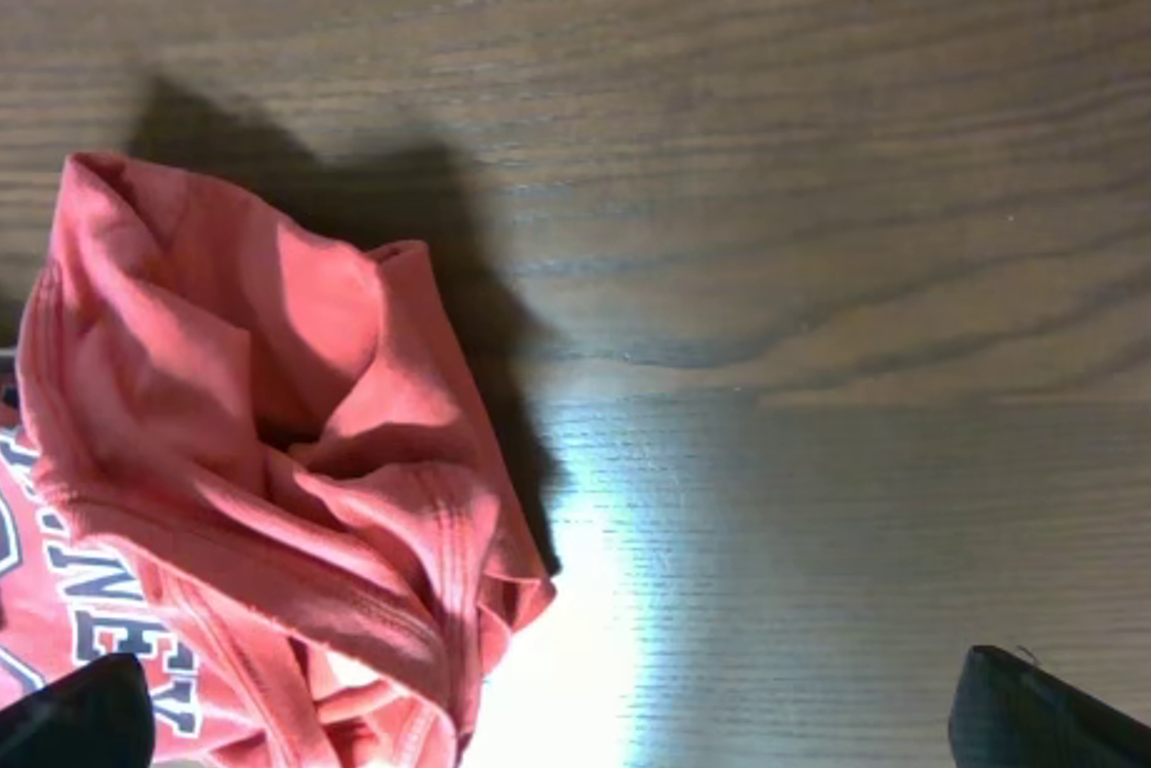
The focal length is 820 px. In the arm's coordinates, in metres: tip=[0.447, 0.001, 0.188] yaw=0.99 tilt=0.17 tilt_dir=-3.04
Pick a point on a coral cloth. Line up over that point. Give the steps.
Coral cloth: pixel (216, 501)
Going straight down, the gripper lands at: (610, 354)
Error right in the image ≈ -0.108 m
Error up in the image ≈ -0.029 m
Image right, in the arm's axes = (cos(yaw), sin(yaw)) = (cos(0.99), sin(0.99)) = (0.549, 0.836)
Image up, in the arm's axes = (-sin(yaw), cos(yaw)) = (-0.836, 0.549)
Move = error right · image right + error up · image up = -0.108 · (0.549, 0.836) + (-0.029) · (-0.836, 0.549) = (-0.035, -0.106) m
New position = tip + move = (0.447, 0.001) + (-0.035, -0.106) = (0.412, -0.105) m
Length of the move = √((-0.035)² + (-0.106)²) = 0.112 m
Lined up before the move (within 0.02 m)? 0.112 ≥ 0.02, so no
